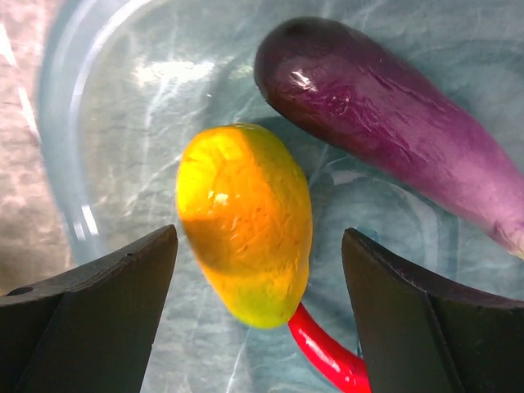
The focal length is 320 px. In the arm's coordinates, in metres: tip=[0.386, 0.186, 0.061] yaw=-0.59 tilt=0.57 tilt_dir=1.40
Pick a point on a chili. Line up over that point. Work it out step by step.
Chili: at (327, 356)
Where the gripper would land: (256, 234)
Gap right in the picture ≈ 0.036 m
Gap up in the picture ≈ -0.083 m
Picture right, in the arm's axes = (cos(yaw), sin(yaw)) = (cos(-0.59), sin(-0.59)) = (0.831, -0.556)
Picture up, in the arm's axes = (-sin(yaw), cos(yaw)) = (0.556, 0.831)
Move = gap right × picture right + gap up × picture up = 0.036 × (0.831, -0.556) + (-0.083) × (0.556, 0.831) = (-0.016, -0.089) m
New position = tip + move = (0.386, 0.186) + (-0.016, -0.089) = (0.370, 0.097) m
Distance to move = √((-0.016)² + (-0.089)²) = 0.090 m
Already lined up (within 0.02 m)? 0.090 ≥ 0.02, so no
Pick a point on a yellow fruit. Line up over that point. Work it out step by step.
Yellow fruit: at (237, 205)
Where the gripper would land: (256, 234)
Gap right in the picture ≈ -0.002 m
Gap up in the picture ≈ 0.023 m
Picture right, in the arm's axes = (cos(yaw), sin(yaw)) = (cos(-0.59), sin(-0.59)) = (0.831, -0.556)
Picture up, in the arm's axes = (-sin(yaw), cos(yaw)) = (0.556, 0.831)
Move = gap right × picture right + gap up × picture up = -0.002 × (0.831, -0.556) + 0.023 × (0.556, 0.831) = (0.011, 0.020) m
New position = tip + move = (0.386, 0.186) + (0.011, 0.020) = (0.397, 0.206) m
Distance to move = √(0.011² + 0.020²) = 0.023 m
Already lined up (within 0.02 m)? 0.023 ≥ 0.02, so no
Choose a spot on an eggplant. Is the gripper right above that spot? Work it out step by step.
Eggplant: at (385, 106)
Where the gripper would land: (256, 234)
Gap right in the picture ≈ 0.050 m
Gap up in the picture ≈ 0.059 m
Picture right, in the arm's axes = (cos(yaw), sin(yaw)) = (cos(-0.59), sin(-0.59)) = (0.831, -0.556)
Picture up, in the arm's axes = (-sin(yaw), cos(yaw)) = (0.556, 0.831)
Move = gap right × picture right + gap up × picture up = 0.050 × (0.831, -0.556) + 0.059 × (0.556, 0.831) = (0.074, 0.021) m
New position = tip + move = (0.386, 0.186) + (0.074, 0.021) = (0.460, 0.207) m
Distance to move = √(0.074² + 0.021²) = 0.077 m
Lined up (within 0.02 m)? 0.077 ≥ 0.02, so no
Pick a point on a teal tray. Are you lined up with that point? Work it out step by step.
Teal tray: at (98, 98)
Where the gripper would land: (256, 234)
Gap right in the picture ≈ -0.116 m
Gap up in the picture ≈ 0.057 m
Picture right, in the arm's axes = (cos(yaw), sin(yaw)) = (cos(-0.59), sin(-0.59)) = (0.831, -0.556)
Picture up, in the arm's axes = (-sin(yaw), cos(yaw)) = (0.556, 0.831)
Move = gap right × picture right + gap up × picture up = -0.116 × (0.831, -0.556) + 0.057 × (0.556, 0.831) = (-0.065, 0.112) m
New position = tip + move = (0.386, 0.186) + (-0.065, 0.112) = (0.321, 0.298) m
Distance to move = √((-0.065)² + 0.112²) = 0.129 m
Lined up (within 0.02 m)? 0.129 ≥ 0.02, so no
